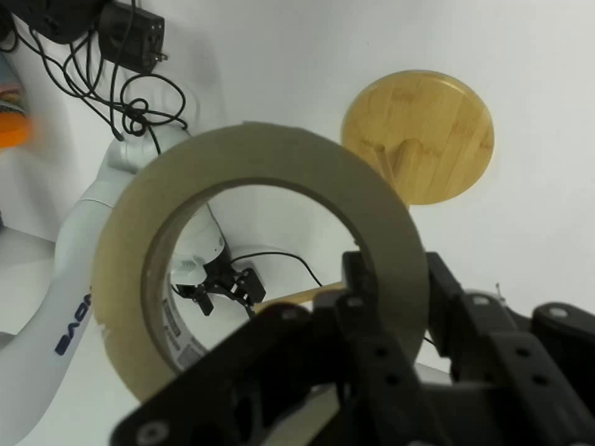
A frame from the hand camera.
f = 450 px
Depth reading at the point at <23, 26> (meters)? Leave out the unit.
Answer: 0.618
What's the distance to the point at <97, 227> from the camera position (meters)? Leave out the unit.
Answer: 0.514
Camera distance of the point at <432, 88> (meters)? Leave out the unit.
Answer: 0.449
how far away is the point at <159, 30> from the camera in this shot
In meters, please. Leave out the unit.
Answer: 0.518
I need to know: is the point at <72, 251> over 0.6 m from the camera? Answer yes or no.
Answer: No.
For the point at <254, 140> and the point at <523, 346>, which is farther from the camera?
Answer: point at <254, 140>
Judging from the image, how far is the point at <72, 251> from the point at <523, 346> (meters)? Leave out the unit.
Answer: 0.489
